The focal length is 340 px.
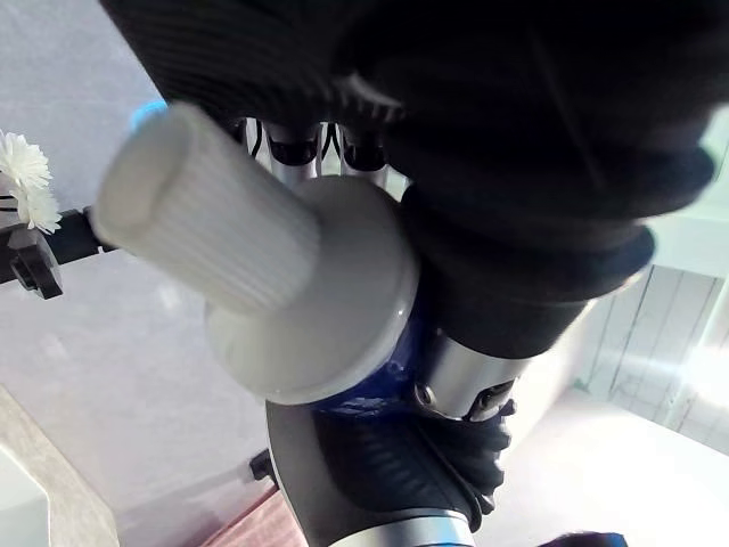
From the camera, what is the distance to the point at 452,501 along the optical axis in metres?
0.113

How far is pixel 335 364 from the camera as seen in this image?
2.95 inches

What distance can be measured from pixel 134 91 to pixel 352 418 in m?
0.437

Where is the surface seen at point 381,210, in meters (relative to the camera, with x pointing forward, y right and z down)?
(0.079, 0.002, -0.017)

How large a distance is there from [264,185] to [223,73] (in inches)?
0.79

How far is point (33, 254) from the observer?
0.224 meters

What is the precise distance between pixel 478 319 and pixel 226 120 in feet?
0.225

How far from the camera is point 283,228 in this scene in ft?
0.231

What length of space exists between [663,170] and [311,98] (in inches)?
2.34

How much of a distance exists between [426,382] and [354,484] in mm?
40

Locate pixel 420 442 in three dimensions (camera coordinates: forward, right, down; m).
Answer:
(0.115, 0.016, 0.053)

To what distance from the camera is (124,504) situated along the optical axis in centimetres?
49.3

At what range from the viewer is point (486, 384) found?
9.2 centimetres

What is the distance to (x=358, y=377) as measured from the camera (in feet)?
0.253

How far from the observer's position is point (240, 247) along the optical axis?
0.217 feet

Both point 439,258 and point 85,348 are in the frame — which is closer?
point 439,258

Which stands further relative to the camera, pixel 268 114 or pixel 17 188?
pixel 17 188

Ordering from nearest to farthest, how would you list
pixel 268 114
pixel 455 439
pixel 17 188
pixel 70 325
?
pixel 268 114 → pixel 455 439 → pixel 17 188 → pixel 70 325

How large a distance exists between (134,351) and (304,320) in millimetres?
485

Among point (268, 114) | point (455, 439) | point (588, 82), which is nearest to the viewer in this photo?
point (588, 82)

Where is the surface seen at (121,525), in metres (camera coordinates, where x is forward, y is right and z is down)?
(0.499, -0.372, 0.356)

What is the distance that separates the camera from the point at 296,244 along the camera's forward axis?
7.3 cm

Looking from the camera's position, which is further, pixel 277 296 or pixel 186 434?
pixel 186 434
